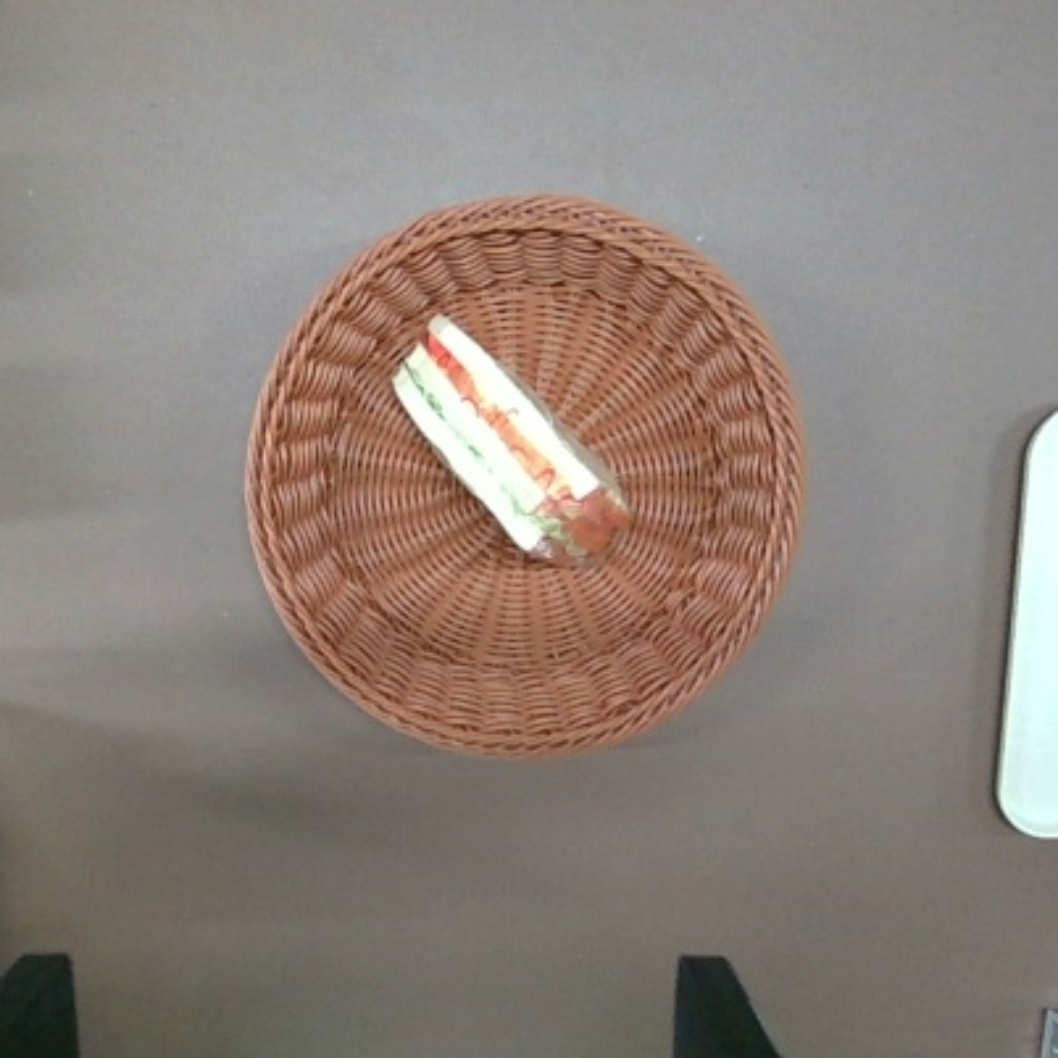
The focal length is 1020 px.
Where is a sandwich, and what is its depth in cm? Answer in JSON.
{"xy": [509, 443], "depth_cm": 48.6}
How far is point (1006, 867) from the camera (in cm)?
64.4
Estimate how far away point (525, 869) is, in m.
0.65
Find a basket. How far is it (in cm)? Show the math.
Location: (351, 606)
Edge pixels: (248, 475), (804, 475)
Span in the image = 804 - 248 = 556 px
True span ~ 29.1 cm
Depth = focal length * true span / span in the image = 1020 * 29.1 / 556 = 53.4 cm
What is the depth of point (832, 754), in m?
0.63
